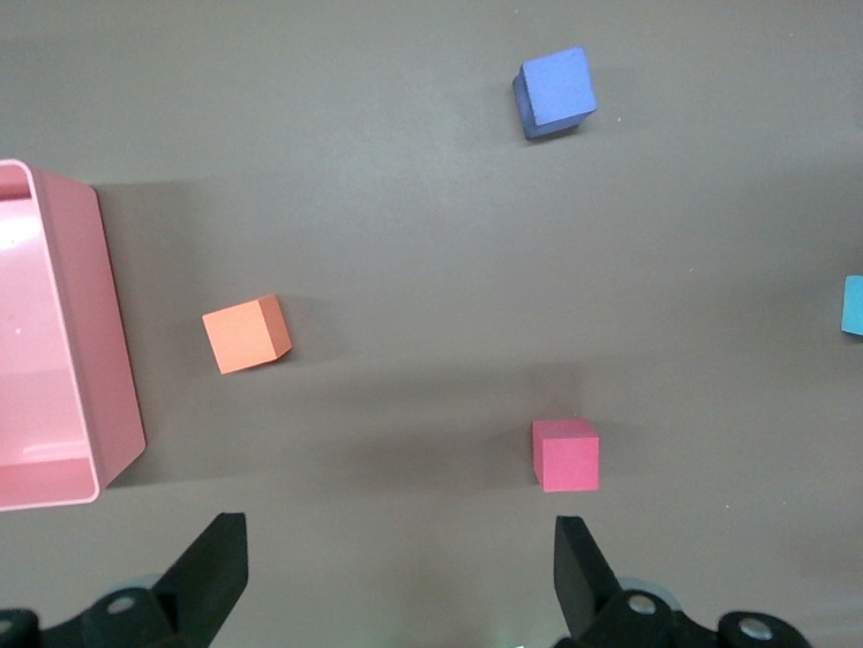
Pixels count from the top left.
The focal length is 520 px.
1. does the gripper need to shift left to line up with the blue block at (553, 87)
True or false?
false
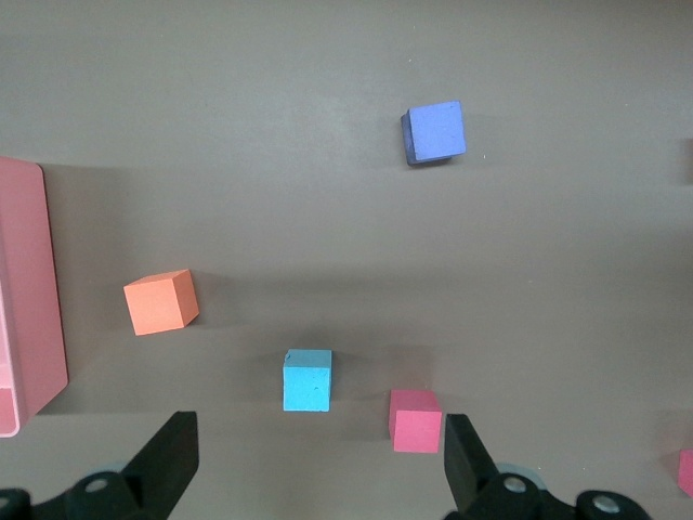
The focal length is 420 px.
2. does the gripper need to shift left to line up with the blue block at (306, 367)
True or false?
true
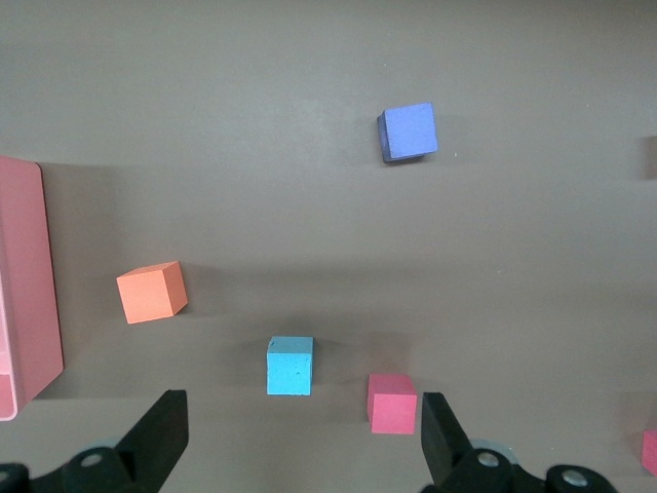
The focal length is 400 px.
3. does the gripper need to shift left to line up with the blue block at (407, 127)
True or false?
false
